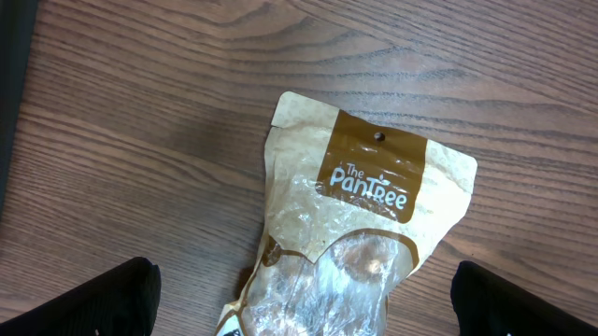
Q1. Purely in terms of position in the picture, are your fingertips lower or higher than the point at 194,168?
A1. In the picture, the fingertips appear lower than the point at 194,168.

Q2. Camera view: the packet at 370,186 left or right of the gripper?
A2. That's right.

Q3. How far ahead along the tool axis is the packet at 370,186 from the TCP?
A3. Around 4.3 inches to go.

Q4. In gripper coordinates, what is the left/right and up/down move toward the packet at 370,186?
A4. It's 1.9 inches right and 1.1 inches down in the gripper's frame.

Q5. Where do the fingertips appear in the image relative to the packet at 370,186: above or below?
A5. The fingertips appear below the packet at 370,186 in the image.

